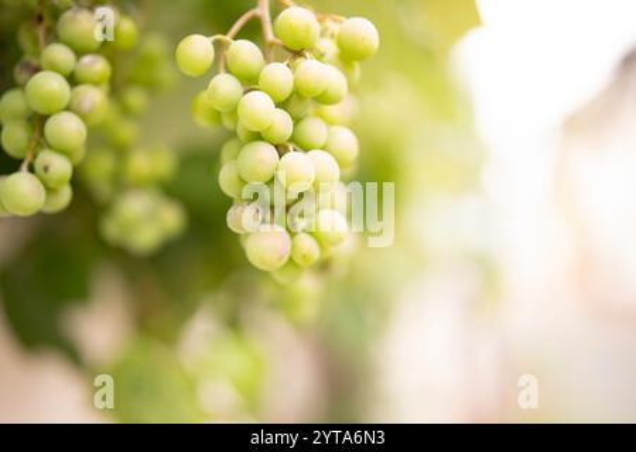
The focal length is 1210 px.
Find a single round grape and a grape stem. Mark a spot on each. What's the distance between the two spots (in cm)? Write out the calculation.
Single round grape: at (269, 249), depth ≈ 37.6 cm
Grape stem: at (33, 144), depth ≈ 39.8 cm
Offset across the image ≈ 8.5 cm
Depth offset = 39.8 - 37.6 = 2.2 cm
Total distance = √(offset across the image² + depth offset²) = √(8.5² + 2.2²) = 8.8 cm
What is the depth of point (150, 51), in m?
0.484
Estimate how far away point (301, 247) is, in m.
0.387
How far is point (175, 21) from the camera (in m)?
0.524
